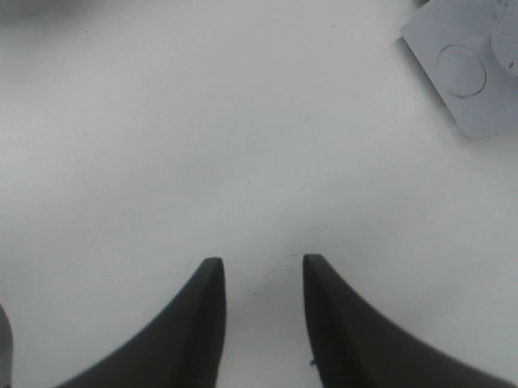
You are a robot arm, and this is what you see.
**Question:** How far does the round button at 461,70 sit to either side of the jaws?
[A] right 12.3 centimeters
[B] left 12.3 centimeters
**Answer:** [A]

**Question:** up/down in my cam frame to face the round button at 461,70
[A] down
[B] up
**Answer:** [B]

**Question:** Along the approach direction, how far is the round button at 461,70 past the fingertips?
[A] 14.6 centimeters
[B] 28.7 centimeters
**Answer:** [A]

